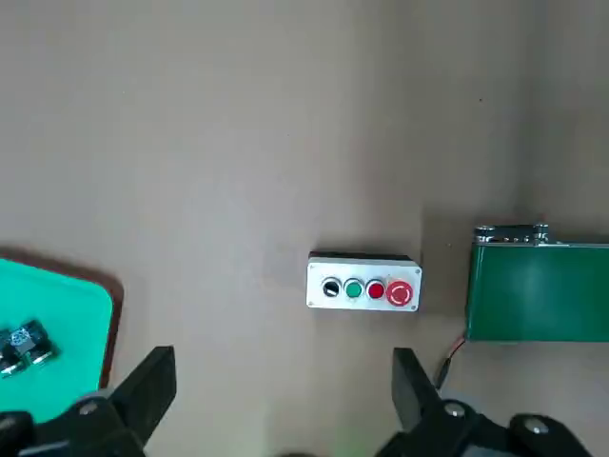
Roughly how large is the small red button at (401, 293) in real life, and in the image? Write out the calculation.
Real size ≈ 3.9 cm
Edge pixels: (386, 293), (413, 293)
Size in pixels = 413 - 386 = 27 px
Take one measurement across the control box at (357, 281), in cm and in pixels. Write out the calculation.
Real size ≈ 16.8 cm
Edge pixels: (308, 279), (420, 284)
Size in pixels = sqrt((420 - 308)^2 + (284 - 279)^2) = 112 px
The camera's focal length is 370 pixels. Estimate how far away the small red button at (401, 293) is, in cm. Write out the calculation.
Distance = focal length * real size / size in pixels = 370 * 3.9 / 27 = 53.4 cm
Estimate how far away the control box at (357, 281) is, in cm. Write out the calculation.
Distance = focal length * real size / size in pixels = 370 * 16.8 / 112 = 55.5 cm
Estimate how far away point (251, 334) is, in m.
0.65
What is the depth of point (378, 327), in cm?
63.8
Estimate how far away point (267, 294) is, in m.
0.63
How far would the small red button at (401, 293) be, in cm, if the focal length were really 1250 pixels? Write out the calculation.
Distance = focal length * real size / size in pixels = 1250 * 3.9 / 27 = 180.6 cm
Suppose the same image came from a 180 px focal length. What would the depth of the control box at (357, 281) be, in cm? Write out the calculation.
Distance = focal length * real size / size in pixels = 180 * 16.8 / 112 = 27.0 cm
